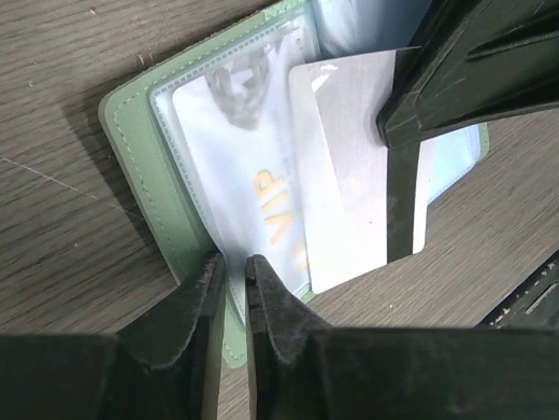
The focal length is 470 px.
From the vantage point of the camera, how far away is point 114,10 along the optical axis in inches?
4.48

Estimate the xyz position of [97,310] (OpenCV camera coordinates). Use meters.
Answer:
(-0.053, 0.029, 0.131)

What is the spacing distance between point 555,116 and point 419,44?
163mm

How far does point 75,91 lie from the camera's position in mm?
113

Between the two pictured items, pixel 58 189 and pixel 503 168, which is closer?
pixel 58 189

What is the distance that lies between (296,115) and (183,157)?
0.04 metres

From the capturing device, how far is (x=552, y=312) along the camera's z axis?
340 mm

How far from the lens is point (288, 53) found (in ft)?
0.47

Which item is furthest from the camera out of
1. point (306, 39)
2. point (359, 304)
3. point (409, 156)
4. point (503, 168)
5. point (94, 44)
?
point (503, 168)

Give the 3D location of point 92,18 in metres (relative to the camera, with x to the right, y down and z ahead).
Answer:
(-0.047, -0.048, 0.111)

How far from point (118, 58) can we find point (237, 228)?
0.06m

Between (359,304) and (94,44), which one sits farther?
(359,304)

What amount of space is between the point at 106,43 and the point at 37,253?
5.7 cm

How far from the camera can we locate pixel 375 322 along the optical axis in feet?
0.71

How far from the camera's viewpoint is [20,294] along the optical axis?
11.7 cm

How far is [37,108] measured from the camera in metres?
0.11

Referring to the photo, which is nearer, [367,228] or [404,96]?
[404,96]

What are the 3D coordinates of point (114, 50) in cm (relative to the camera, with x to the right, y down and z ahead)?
(-4.3, -4.1, 11.6)

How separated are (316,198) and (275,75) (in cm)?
4.5

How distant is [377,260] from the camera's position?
0.627ft

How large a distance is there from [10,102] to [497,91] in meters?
0.14

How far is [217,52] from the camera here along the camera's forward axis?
13.0cm

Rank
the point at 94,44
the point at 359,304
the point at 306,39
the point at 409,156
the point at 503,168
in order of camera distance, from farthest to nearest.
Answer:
the point at 503,168 → the point at 359,304 → the point at 409,156 → the point at 306,39 → the point at 94,44
